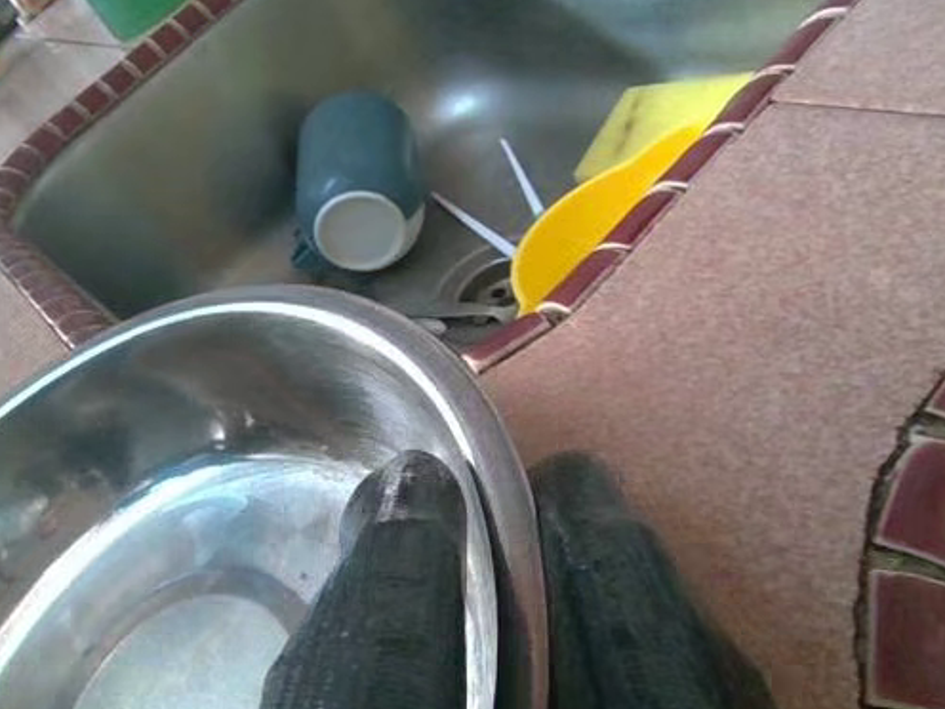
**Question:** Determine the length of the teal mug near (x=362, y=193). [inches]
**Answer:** Around 4.3 inches

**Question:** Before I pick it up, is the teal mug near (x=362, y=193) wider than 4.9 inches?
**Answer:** No

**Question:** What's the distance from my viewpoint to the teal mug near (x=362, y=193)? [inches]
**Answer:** Around 16.6 inches

